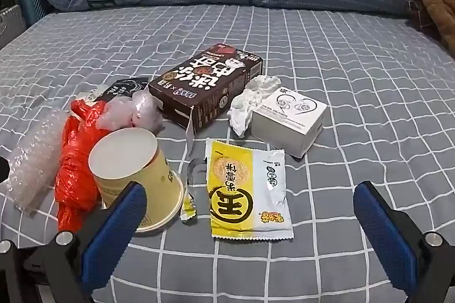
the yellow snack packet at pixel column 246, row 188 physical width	7.7 centimeters
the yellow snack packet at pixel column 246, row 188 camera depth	24.0 centimeters
